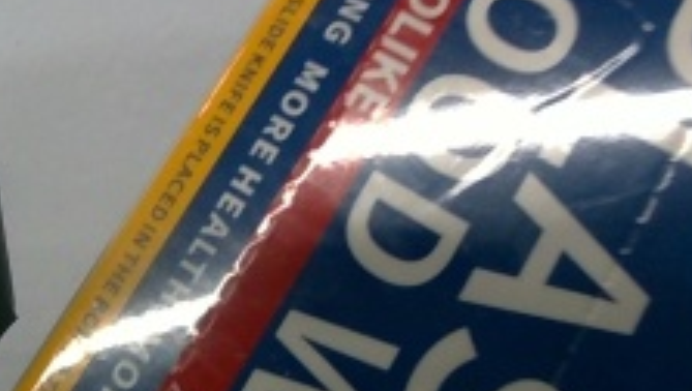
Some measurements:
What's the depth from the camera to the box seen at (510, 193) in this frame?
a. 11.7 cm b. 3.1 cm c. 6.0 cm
c
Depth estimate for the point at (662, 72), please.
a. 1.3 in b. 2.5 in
b
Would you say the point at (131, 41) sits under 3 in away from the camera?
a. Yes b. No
b
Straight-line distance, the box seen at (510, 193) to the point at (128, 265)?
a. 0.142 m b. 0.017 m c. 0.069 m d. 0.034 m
d
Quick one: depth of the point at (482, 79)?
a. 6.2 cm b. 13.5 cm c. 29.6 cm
a
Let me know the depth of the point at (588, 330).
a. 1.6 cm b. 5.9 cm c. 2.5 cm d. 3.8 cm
b
